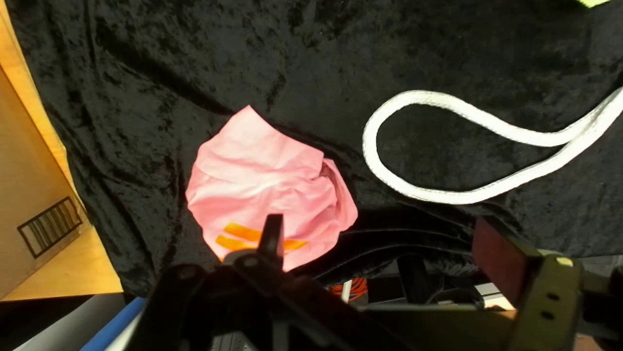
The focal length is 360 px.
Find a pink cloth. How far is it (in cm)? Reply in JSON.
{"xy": [263, 180], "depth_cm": 34.3}
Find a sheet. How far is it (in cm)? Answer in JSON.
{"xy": [292, 64], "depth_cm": 36.0}
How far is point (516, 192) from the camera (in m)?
0.386
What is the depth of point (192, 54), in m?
0.365
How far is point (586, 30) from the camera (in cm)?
32.9
